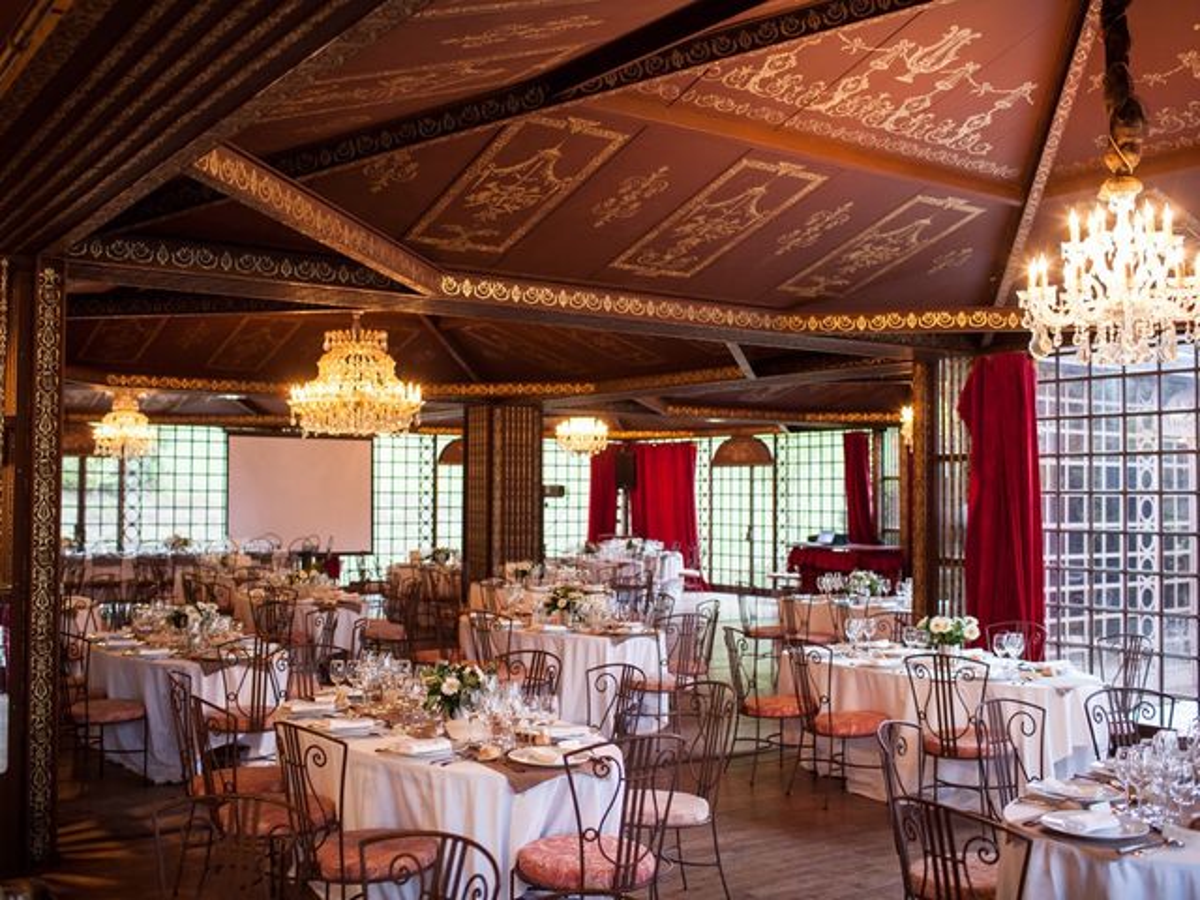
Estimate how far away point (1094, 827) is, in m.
4.064
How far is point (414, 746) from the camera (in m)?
5.168
